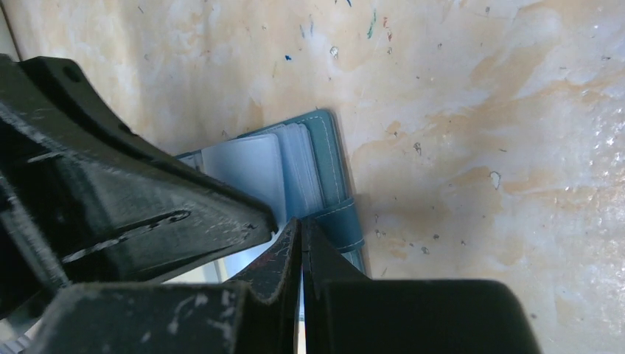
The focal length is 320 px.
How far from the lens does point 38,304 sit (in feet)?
0.39

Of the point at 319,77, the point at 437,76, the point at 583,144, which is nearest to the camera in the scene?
the point at 583,144

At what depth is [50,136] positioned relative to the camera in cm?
11.0

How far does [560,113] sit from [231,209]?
4.82 inches

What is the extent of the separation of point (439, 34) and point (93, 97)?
0.501 feet

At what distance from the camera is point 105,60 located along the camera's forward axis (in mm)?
250

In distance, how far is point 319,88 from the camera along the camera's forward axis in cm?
15.0

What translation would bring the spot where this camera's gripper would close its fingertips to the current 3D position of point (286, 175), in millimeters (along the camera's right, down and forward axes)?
(-9, -22, 5)

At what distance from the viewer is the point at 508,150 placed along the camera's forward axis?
0.11 m

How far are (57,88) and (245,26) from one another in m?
0.09

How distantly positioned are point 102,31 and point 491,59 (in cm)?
27.3

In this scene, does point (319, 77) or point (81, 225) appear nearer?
point (81, 225)

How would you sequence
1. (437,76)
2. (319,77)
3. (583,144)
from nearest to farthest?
(583,144), (437,76), (319,77)

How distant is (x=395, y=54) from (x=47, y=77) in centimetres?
14.5

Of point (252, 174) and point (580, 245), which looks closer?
point (580, 245)

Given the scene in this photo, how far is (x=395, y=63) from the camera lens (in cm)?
12.9

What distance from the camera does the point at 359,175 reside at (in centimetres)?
14.4

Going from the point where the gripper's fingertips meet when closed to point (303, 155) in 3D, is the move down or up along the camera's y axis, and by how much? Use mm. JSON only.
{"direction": "up", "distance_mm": 31}

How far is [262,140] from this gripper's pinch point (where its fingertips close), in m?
0.05

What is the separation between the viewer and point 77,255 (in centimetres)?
12.2

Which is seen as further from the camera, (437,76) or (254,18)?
(254,18)

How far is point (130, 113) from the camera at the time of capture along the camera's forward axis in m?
0.24

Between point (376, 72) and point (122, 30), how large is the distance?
20.2cm

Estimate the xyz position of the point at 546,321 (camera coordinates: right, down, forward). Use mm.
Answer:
(84, 51, 113)

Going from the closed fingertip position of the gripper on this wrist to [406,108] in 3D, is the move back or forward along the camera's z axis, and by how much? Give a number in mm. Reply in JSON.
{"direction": "back", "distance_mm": 20}

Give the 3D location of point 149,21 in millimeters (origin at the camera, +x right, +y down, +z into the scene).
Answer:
(-109, -106, 211)

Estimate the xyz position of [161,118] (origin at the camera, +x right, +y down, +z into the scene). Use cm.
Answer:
(-10.4, -4.2, 21.9)
